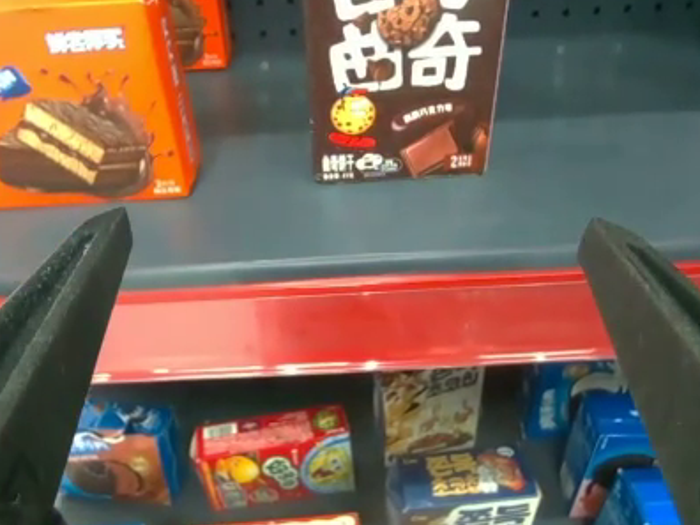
Work out which of point 605,515 and point 13,83 is closer to the camera.
Options: point 605,515 | point 13,83
Answer: point 13,83
Measure the straight-line distance from point 13,83 to point 46,96.
Options: 13 millimeters | 28 millimeters | 60 millimeters | 130 millimeters
Answer: 13 millimeters
Compute the depth of point 479,513 in camera coordinates.
Options: 409 millimeters | 190 millimeters
Answer: 409 millimeters
I'd like to know which is nearer the camera: point 46,96 or point 138,513.
Options: point 46,96 | point 138,513
Answer: point 46,96
What distance separates point 296,177 from the camera?
Options: 155 millimeters | 270 millimeters
Answer: 270 millimeters
